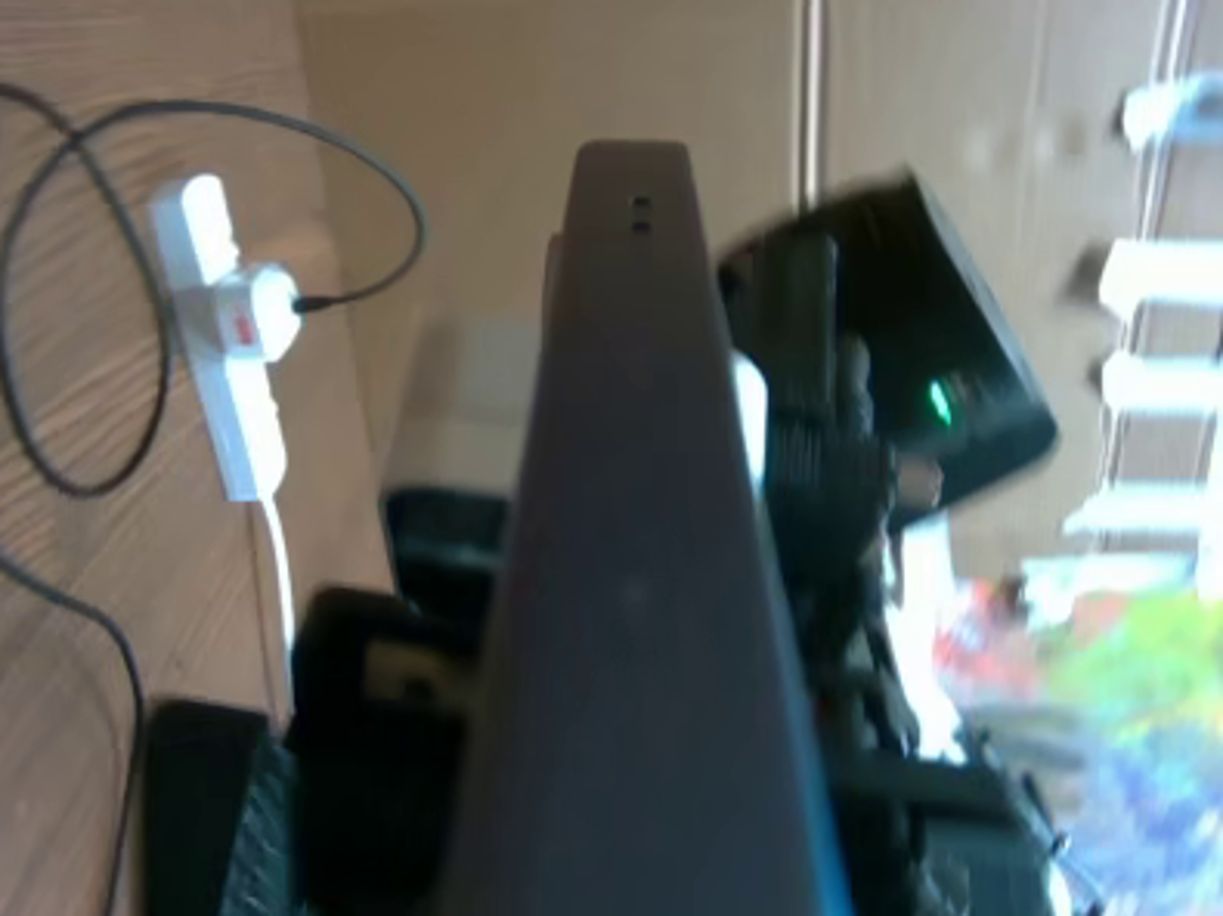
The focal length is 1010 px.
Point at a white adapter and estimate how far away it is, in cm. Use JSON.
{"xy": [227, 295], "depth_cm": 58.7}
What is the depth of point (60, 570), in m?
0.457
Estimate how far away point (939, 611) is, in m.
1.074
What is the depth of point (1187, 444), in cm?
97.8
